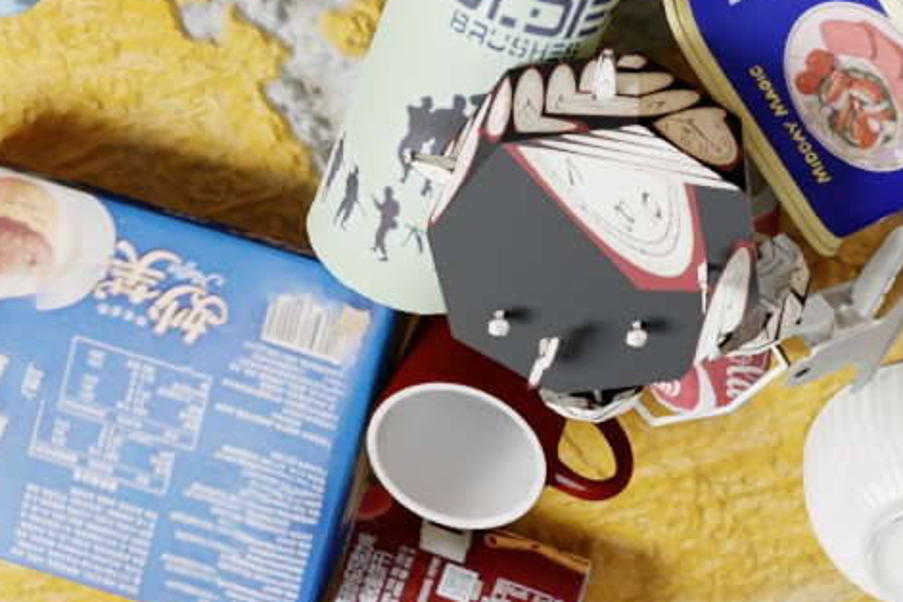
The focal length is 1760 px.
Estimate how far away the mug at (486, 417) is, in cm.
72.1
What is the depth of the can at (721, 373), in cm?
68.0
